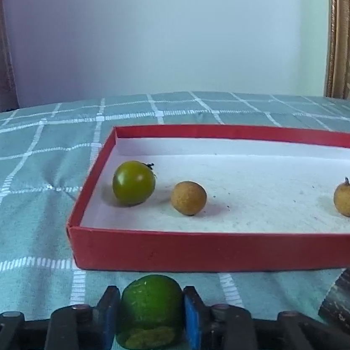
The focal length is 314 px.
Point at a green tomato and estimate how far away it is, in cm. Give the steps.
Position in the image: (132, 183)
Edge pixels: (133, 160), (133, 206)
Apparent span = 206 - 160 = 46 px
Physical span: about 3.6 cm
Depth = focal length * physical span / apparent span = 314 * 3.6 / 46 = 24.6 cm
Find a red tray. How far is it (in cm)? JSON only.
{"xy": [245, 247], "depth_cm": 17.8}
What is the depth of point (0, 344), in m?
0.07
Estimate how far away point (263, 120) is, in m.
0.45
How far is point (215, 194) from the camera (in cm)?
26.4
